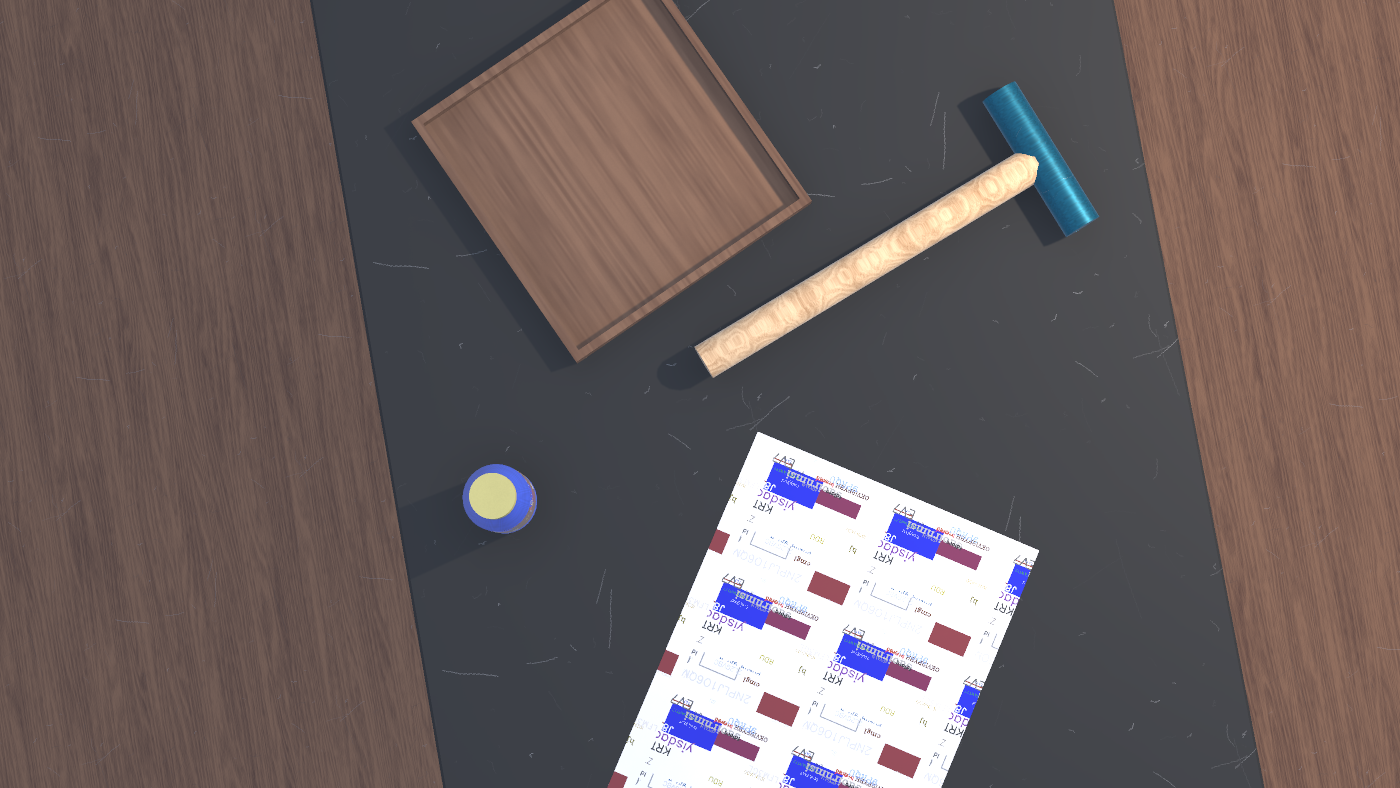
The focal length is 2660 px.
Input: What distance separates the hammer near (x=919, y=232) from the camera? Reply in plain English.
Output: It's about 1.82 m away.
Input: Is it the case that the surface at (x=598, y=477) lies farther from the camera than the surface at (x=293, y=131)? Write 1 for yes and 0 for no.
Output: 0
Input: How far does the camera sit from the surface at (x=1328, y=653)? Reply in plain English.
Output: The surface at (x=1328, y=653) sits about 2.48 m away.
